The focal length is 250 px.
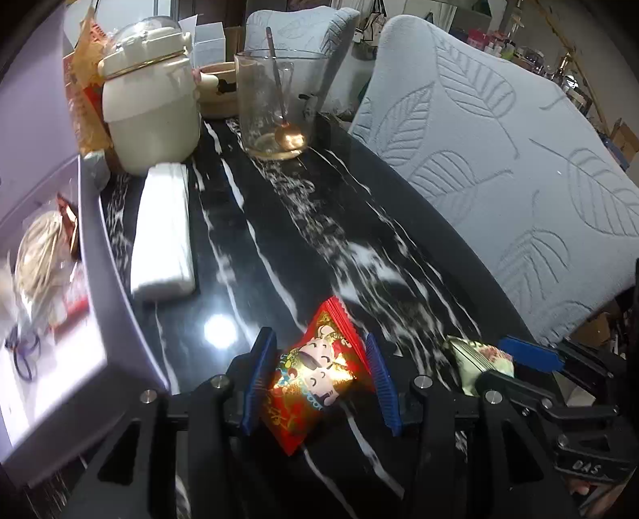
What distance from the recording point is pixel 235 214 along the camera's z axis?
7.39 inches

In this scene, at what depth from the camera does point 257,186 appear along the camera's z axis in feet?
0.69

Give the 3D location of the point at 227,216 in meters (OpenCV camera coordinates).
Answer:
(-0.073, -0.034, 0.185)

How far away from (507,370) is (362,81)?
6.821 ft

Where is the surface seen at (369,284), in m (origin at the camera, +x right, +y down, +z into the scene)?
(0.035, 0.017, 0.168)

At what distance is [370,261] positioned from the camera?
0.18 meters

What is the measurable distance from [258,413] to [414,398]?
53 millimetres

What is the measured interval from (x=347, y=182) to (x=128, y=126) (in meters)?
0.22

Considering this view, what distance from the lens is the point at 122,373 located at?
0.10 metres

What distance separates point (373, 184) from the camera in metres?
0.24

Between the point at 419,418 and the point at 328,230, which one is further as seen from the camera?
the point at 328,230

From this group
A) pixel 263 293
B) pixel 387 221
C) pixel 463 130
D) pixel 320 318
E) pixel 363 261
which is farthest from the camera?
pixel 463 130

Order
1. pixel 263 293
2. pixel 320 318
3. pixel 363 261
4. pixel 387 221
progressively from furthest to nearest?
pixel 387 221 → pixel 363 261 → pixel 263 293 → pixel 320 318

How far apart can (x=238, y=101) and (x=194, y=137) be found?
0.06 m

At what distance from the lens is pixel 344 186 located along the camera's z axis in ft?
0.75

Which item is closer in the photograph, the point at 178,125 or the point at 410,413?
the point at 410,413

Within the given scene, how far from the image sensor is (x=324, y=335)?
11.0 cm

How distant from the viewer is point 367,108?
0.975 ft

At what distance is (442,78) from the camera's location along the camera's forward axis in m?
0.22

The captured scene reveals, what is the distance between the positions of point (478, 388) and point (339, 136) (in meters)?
0.31

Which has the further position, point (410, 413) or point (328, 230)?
point (328, 230)

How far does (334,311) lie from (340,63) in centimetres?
44.0

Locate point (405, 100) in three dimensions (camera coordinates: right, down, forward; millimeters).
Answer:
(110, -208, 259)
